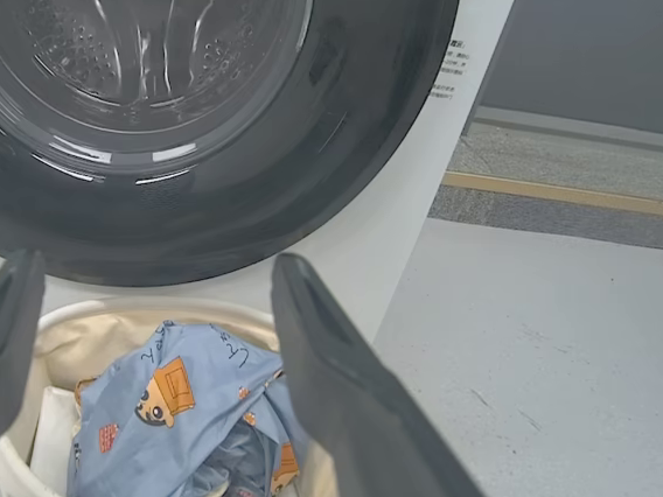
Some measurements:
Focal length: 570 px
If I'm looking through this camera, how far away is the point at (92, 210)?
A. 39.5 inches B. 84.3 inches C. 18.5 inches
C
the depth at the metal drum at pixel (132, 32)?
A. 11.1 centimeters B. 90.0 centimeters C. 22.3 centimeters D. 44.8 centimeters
D
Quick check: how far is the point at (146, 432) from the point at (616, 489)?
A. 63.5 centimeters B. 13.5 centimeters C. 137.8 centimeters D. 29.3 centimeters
A
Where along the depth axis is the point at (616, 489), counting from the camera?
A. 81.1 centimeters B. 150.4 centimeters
A
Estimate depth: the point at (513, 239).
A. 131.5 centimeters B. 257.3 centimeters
A
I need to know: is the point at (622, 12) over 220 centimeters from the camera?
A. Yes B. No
B
